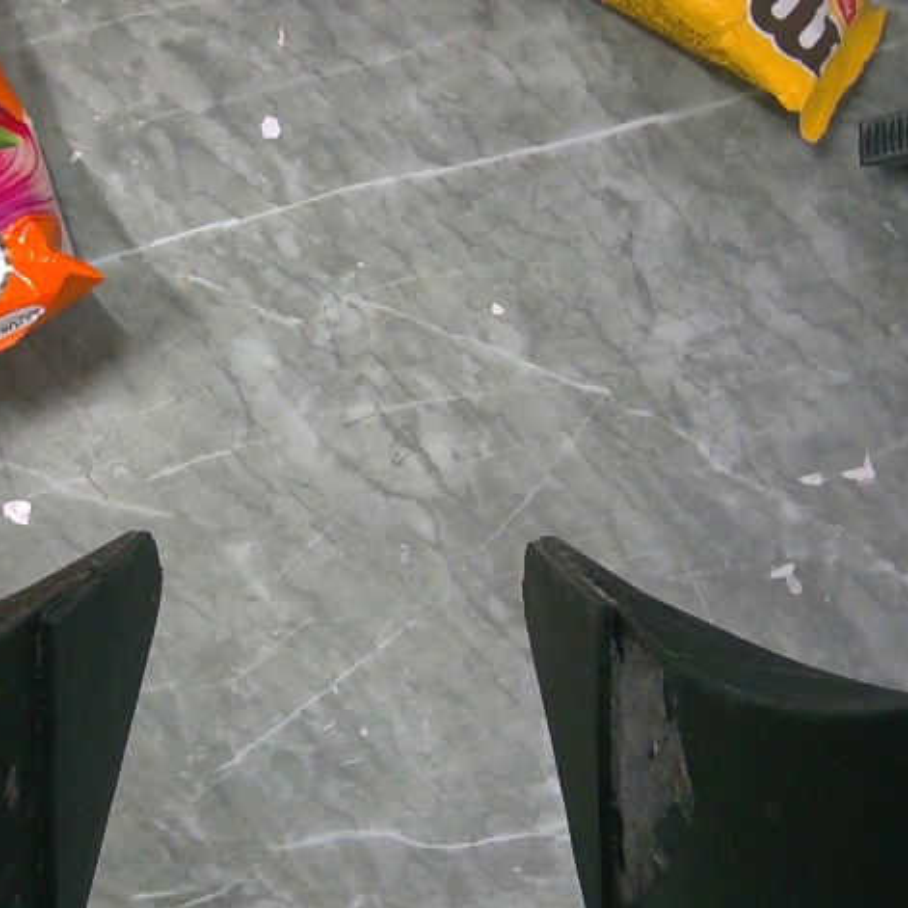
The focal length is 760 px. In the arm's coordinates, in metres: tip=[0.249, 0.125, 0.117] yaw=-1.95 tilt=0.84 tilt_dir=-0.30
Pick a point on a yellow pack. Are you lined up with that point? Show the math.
Yellow pack: at (802, 49)
Where the gripper would land if lowered straight down: (386, 491)
Error right in the picture ≈ 0.119 m
Error up in the picture ≈ 0.130 m
Picture right, in the arm's axes = (cos(yaw), sin(yaw)) = (cos(-1.95), sin(-1.95)) = (-0.370, -0.929)
Picture up, in the arm's axes = (-sin(yaw), cos(yaw)) = (0.929, -0.370)
Move = error right × picture right + error up × picture up = 0.119 × (-0.370, -0.929) + 0.130 × (0.929, -0.370) = (0.077, -0.159) m
Goal = tip + move = (0.249, 0.125) + (0.077, -0.159) = (0.326, -0.034) m
Distance to move = √(0.077² + (-0.159)²) = 0.177 m
Lined up (within 0.02 m)? 0.177 ≥ 0.02, so no
